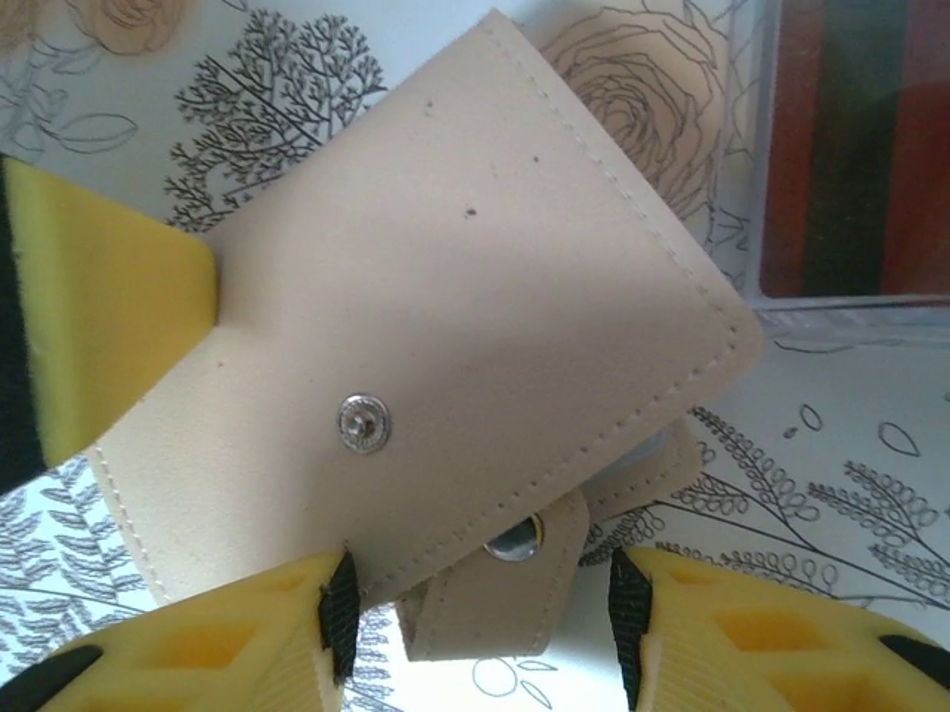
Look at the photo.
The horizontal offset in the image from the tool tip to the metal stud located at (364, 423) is 1.8 centimetres left.
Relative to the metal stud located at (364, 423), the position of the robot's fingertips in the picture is lower.
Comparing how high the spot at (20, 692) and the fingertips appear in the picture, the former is lower.
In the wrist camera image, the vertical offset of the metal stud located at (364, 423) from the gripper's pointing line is 2.6 centimetres up.
